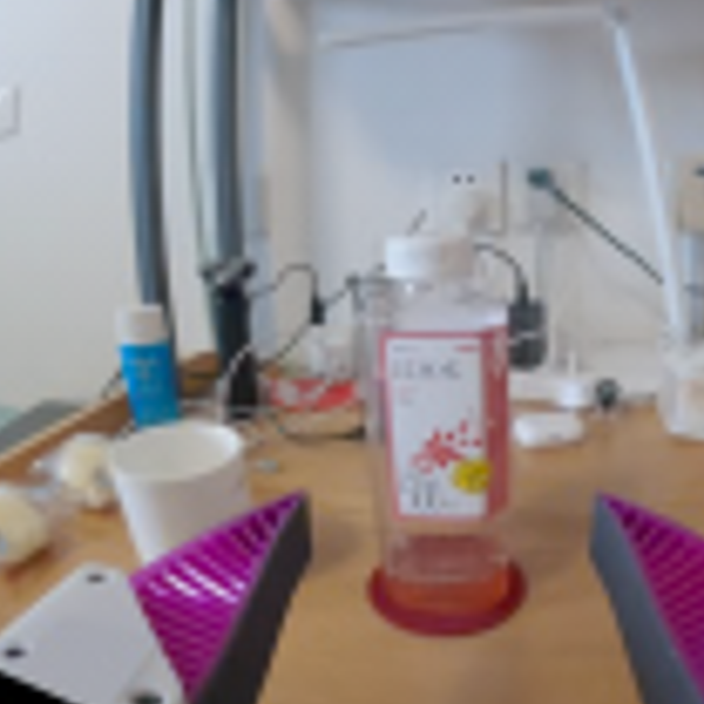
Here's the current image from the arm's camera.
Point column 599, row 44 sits 55.4 cm from the camera.
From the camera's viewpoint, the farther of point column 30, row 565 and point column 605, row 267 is point column 605, row 267.
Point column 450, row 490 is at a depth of 26.2 cm.
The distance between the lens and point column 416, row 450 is 26.0 cm.
